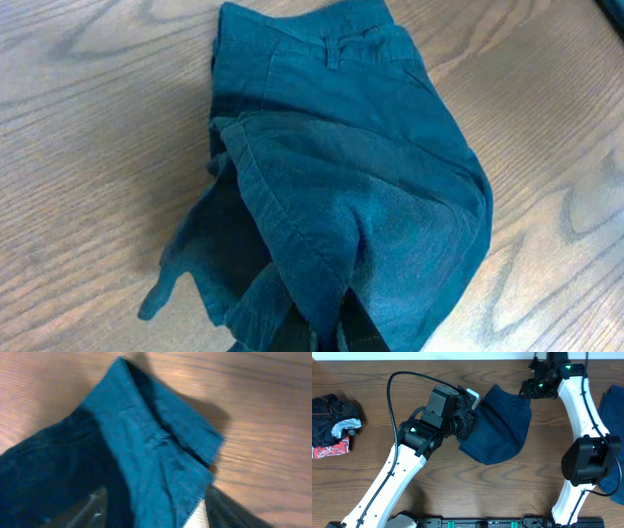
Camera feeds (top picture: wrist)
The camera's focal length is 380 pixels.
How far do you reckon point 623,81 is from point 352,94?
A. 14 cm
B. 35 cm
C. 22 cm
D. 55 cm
B.
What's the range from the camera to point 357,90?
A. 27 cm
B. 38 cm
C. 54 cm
B.
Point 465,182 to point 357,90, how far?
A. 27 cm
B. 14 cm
B.
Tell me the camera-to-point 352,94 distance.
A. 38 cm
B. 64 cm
A.
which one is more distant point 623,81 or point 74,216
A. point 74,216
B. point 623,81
B.
